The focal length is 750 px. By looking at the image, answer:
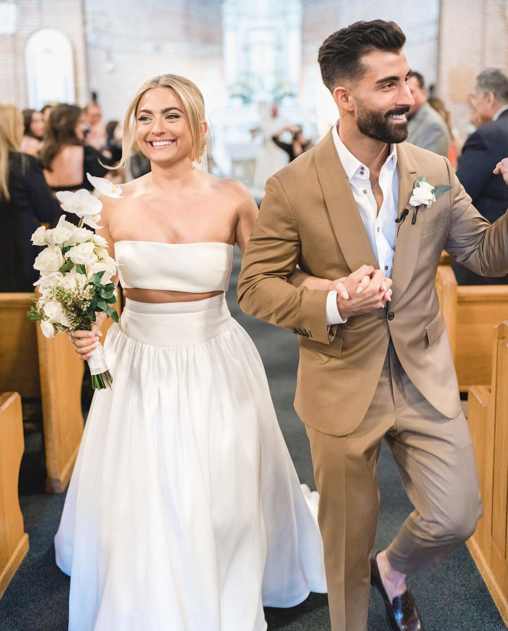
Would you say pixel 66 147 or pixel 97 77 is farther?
pixel 97 77

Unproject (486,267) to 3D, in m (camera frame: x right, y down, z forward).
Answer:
(0.74, -0.15, 2.40)

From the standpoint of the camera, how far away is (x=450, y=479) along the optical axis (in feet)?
7.64

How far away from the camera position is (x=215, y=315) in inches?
113

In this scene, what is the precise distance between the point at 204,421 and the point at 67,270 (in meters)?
0.71

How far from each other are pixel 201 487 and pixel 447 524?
830 mm

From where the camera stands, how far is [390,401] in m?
2.34

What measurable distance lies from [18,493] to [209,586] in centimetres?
190

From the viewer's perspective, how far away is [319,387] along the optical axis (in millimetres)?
2359

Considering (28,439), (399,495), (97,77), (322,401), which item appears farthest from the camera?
(97,77)

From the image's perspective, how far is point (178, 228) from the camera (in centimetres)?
277

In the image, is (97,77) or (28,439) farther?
(97,77)

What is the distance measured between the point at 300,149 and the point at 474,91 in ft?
22.4

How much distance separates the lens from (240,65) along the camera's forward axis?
22312 millimetres

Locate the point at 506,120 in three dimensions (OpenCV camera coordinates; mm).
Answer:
(1474, -1139, 4398)

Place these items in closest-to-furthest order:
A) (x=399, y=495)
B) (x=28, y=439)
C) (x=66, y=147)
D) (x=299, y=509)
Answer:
1. (x=299, y=509)
2. (x=399, y=495)
3. (x=28, y=439)
4. (x=66, y=147)

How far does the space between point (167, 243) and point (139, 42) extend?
20.3 m

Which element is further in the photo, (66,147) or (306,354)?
(66,147)

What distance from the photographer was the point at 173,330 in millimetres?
2785

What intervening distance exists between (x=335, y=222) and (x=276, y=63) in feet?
69.9

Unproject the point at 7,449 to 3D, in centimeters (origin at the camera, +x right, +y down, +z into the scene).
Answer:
(-106, 57, 322)

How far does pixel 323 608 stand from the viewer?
2.95 m

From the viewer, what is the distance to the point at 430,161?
243cm
